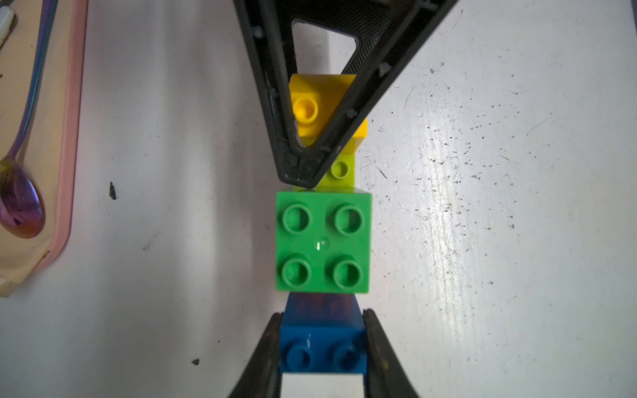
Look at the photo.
Can you tell how far the surface at (149, 245) is from the camera in cm? No need to be exact. -> 17
Depth of the surface at (204, 114) from the viewer in cm? No need to be exact. -> 18
Report the point-to-point distance between the surface at (512, 298) and the surface at (344, 230). I need it in cm. No need to be exact. -> 17
Estimate the distance that separates the surface at (149, 245) and the surface at (559, 386). I need it in cm. No need to be exact. -> 32
Guess how far the surface at (512, 298) is from the lens. I need it in cm. No need to be exact. -> 16
How far into the scene is the surface at (149, 65), counting from the camera in cm? No need to be exact. -> 18
I'd like the distance from the camera to the surface at (405, 314). I need it in cm. No need to be exact. -> 16
